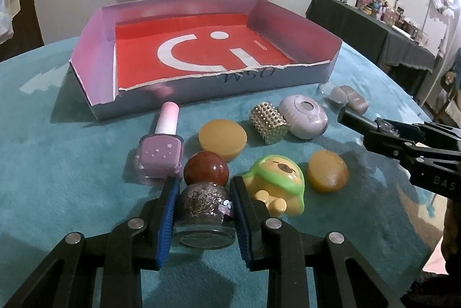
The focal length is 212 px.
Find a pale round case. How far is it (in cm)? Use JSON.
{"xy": [304, 115], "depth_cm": 17.8}
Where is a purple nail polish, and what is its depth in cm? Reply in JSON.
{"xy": [159, 150], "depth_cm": 14.9}
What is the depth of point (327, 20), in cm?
110.5
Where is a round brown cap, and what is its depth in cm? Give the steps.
Position in the image: (205, 170)
Opposite edges: (184, 167), (228, 169)
Size in the image = sqrt((228 - 184)^2 + (169 - 167)^2) = 44 px
Physical size ≈ 2.5 cm
Depth = focal length * physical size / size in the image = 212 * 2.5 / 44 = 12.0 cm
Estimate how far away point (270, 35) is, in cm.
37.3
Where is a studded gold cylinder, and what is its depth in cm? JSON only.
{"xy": [268, 123], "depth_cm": 17.2}
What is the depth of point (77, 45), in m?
0.161
